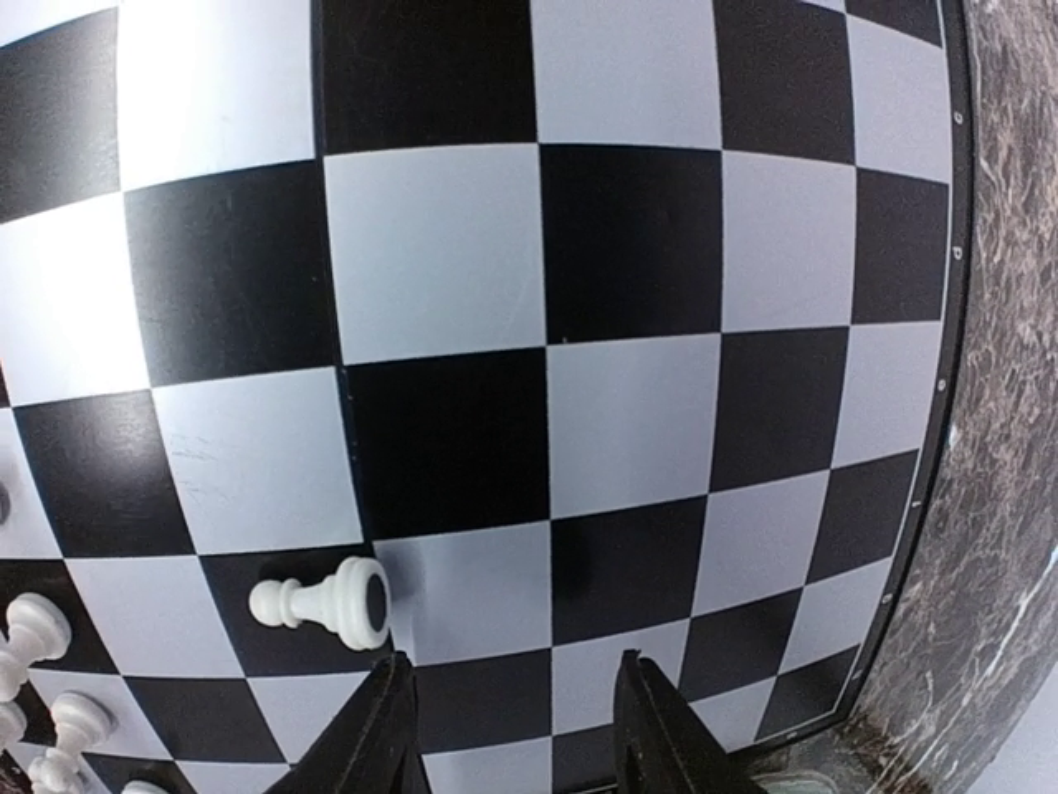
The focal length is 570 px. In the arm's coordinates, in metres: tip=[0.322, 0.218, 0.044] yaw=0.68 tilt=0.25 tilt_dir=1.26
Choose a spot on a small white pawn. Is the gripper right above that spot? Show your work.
Small white pawn: at (83, 720)
Spot straight below the gripper: (502, 639)
Error right in the image: about -0.101 m
Error up in the image: about -0.020 m
Image right, in the arm's axes = (cos(yaw), sin(yaw)) = (cos(0.68), sin(0.68)) = (0.778, 0.629)
Image up, in the arm's axes = (-sin(yaw), cos(yaw)) = (-0.629, 0.778)
Move = error right * image right + error up * image up = -0.101 * (0.778, 0.629) + (-0.020) * (-0.629, 0.778) = (-0.066, -0.079) m
Target = tip + move = (0.322, 0.218) + (-0.066, -0.079) = (0.256, 0.139) m
Length of the move = sqrt((-0.066)^2 + (-0.079)^2) = 0.103 m
Lined up (within 0.02 m)? 0.103 >= 0.02, so no
